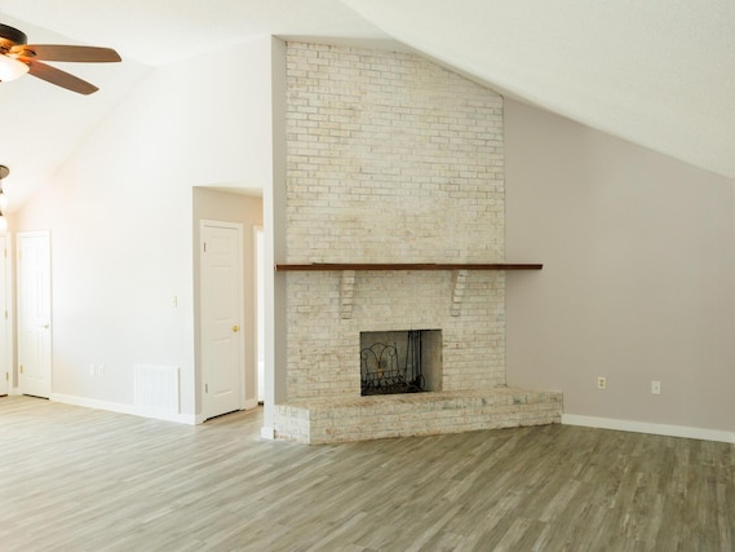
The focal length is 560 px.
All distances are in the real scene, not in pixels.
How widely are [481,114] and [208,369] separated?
3.99m

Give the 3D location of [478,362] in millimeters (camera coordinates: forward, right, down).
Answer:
(6027, 1189, 925)

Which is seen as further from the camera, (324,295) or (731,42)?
(324,295)

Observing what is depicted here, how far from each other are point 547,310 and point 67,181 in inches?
229

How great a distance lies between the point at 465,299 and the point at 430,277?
45 centimetres

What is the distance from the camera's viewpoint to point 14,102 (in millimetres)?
5741

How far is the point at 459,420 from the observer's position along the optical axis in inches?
218

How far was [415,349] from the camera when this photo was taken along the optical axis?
6.38m

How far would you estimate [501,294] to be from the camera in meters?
6.08

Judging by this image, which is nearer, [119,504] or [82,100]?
[119,504]

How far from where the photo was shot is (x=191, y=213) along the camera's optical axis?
5894 millimetres

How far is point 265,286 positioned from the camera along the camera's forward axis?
5.42 metres

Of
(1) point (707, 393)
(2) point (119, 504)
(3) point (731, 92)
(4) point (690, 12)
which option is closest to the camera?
(4) point (690, 12)

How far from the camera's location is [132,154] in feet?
20.8

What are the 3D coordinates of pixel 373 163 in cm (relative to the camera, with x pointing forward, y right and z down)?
(572, 7, -114)

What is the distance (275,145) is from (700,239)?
405cm

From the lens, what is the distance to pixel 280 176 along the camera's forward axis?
17.8ft

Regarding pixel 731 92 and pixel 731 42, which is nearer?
pixel 731 42

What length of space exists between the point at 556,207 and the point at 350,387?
110 inches

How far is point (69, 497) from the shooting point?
400 cm

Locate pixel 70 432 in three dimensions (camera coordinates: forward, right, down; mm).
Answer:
(5684, -2971, 1564)

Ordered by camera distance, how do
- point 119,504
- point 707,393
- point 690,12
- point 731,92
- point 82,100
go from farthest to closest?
point 82,100
point 707,393
point 119,504
point 731,92
point 690,12

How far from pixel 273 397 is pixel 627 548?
3.25 metres
